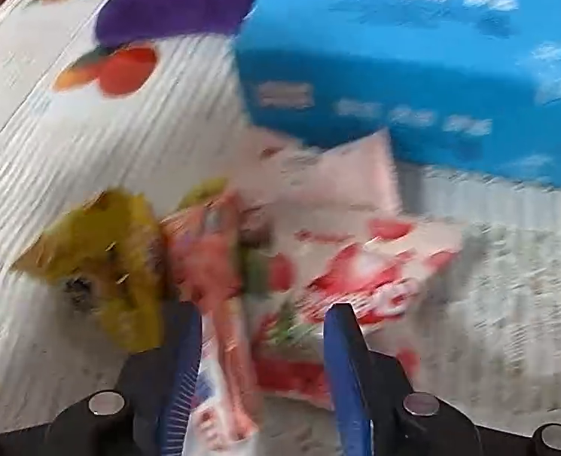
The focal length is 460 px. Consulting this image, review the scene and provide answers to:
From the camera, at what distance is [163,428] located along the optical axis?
2.93 inches

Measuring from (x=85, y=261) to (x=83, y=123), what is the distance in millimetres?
141

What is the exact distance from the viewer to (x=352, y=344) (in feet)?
0.313

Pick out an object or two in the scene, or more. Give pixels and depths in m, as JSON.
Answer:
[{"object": "blue tissue pack", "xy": [418, 62], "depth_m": 0.158}, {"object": "loose snack packets", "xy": [312, 280], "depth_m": 0.165}]

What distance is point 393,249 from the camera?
0.523 ft

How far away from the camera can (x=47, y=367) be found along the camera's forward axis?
178mm

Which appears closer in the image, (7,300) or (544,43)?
(544,43)

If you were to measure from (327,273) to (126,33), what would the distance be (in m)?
0.231

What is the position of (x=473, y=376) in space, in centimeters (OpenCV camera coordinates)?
(6.8, 5.3, 14.8)

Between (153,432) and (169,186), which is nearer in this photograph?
(153,432)

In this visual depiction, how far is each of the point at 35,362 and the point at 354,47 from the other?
0.189 m

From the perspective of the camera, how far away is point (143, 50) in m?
0.288

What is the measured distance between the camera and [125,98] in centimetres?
26.4

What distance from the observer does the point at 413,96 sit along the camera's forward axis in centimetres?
17.1

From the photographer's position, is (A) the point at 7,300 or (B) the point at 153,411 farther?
(A) the point at 7,300

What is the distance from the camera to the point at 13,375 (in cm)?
17.7

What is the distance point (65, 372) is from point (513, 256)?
7.50 inches

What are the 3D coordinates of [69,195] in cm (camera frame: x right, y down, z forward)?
(-11.2, -1.6, 22.9)
